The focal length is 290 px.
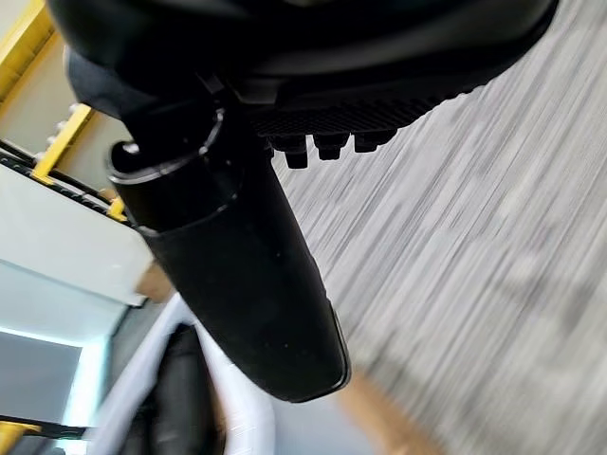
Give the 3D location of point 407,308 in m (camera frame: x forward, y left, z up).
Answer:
(0.705, -0.266, -0.184)

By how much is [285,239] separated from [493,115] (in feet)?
3.269

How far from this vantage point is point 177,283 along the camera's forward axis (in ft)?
0.212

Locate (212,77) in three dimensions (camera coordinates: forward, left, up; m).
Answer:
(0.053, 0.016, 0.029)

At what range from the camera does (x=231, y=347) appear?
73mm

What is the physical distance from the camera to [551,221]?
0.572m

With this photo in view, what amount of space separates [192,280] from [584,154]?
83.5 cm

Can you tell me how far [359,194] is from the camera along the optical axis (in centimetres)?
107.6

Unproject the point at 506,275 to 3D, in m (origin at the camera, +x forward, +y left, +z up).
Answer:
(0.582, -0.424, -0.084)

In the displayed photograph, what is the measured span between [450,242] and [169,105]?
2.539 ft

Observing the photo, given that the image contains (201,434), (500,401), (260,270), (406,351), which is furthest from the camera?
(406,351)

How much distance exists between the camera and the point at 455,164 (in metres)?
0.826

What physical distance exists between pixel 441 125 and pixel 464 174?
0.250m

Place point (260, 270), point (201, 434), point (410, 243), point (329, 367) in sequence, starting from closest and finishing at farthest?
1. point (260, 270)
2. point (329, 367)
3. point (201, 434)
4. point (410, 243)

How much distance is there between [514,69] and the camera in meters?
0.839

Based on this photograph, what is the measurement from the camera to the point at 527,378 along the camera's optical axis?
479 millimetres

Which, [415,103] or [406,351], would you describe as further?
[406,351]

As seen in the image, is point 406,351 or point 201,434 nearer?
point 201,434

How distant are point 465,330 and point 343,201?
2.166 ft

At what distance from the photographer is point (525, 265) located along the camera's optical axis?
0.565 m

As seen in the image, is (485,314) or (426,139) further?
(426,139)

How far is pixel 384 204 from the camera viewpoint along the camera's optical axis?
0.953 meters
